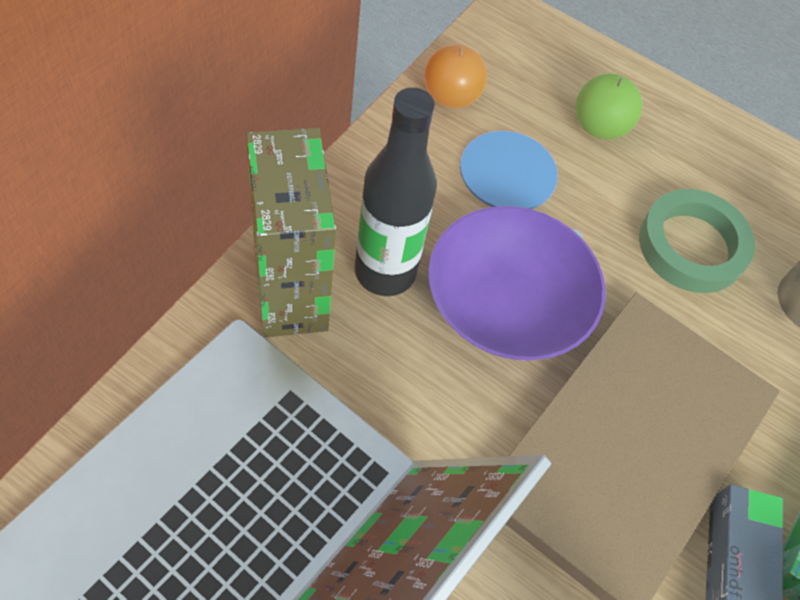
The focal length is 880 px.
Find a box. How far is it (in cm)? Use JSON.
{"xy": [291, 230], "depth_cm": 65.4}
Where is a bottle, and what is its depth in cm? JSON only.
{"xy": [397, 199], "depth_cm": 70.0}
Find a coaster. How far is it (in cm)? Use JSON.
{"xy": [508, 170], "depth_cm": 91.2}
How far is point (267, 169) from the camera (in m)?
0.679
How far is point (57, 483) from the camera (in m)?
0.696
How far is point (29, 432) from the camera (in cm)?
112.4
